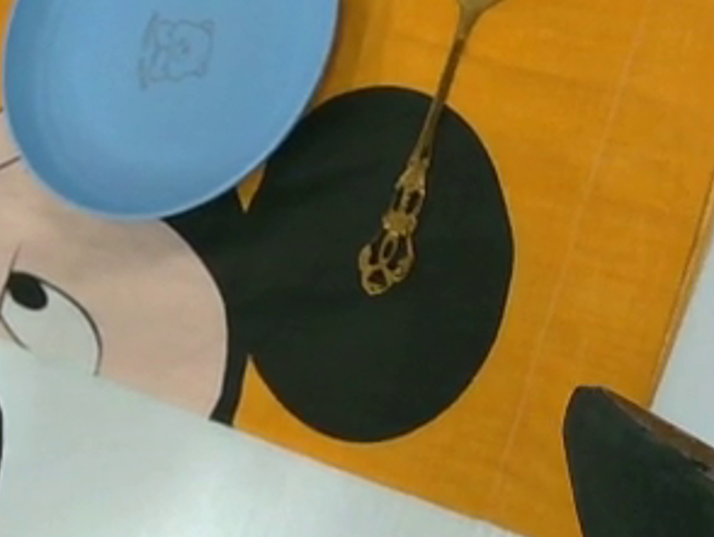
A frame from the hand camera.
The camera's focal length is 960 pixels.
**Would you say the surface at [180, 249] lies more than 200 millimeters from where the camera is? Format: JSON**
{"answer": true}

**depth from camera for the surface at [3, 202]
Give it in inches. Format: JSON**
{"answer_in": 20.5}

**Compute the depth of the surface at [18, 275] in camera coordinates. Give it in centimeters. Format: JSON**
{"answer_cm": 50.3}

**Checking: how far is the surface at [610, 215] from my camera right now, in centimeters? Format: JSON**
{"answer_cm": 39.7}

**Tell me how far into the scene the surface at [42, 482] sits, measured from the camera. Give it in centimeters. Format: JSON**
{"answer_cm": 47.5}

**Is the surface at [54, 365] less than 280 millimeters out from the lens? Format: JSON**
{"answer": false}

